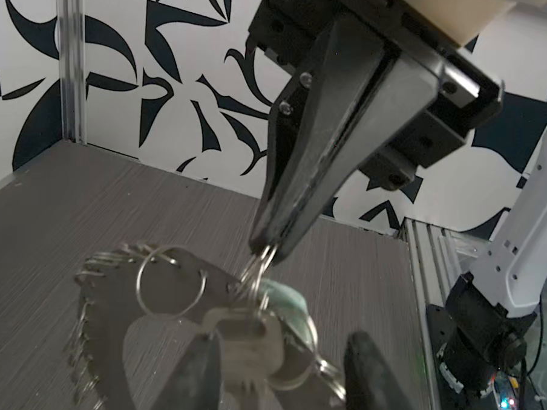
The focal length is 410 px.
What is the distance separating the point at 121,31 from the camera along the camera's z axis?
0.76m

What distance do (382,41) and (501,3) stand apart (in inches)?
1.55

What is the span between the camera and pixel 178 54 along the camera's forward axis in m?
0.76

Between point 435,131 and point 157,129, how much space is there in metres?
0.77

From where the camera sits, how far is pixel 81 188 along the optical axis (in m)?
0.73

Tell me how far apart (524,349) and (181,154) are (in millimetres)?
668

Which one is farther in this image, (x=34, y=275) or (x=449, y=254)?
(x=449, y=254)

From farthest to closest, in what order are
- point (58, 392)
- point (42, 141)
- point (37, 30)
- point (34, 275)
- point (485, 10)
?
point (42, 141)
point (37, 30)
point (34, 275)
point (58, 392)
point (485, 10)

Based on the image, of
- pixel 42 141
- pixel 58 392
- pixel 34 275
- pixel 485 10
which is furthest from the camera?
pixel 42 141

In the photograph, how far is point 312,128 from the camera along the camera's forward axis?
0.13m

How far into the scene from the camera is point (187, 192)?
2.568 feet

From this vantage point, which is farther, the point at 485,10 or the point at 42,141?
the point at 42,141

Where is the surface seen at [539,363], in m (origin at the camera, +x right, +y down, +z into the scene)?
(0.383, 0.206, 0.627)

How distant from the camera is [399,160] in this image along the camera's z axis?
18.2 centimetres

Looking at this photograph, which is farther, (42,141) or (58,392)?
(42,141)

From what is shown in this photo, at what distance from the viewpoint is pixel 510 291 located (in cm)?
46.7

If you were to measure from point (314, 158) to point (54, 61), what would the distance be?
0.82 metres

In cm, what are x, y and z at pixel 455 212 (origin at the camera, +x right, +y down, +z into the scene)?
(36.6, 0.8, 82.3)

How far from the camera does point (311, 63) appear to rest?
0.14m

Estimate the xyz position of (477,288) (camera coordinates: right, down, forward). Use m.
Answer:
(0.241, 0.088, 0.501)

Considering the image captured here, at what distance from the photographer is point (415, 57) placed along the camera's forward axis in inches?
5.36

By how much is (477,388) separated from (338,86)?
54.4 centimetres

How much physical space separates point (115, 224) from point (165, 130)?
25.0 cm
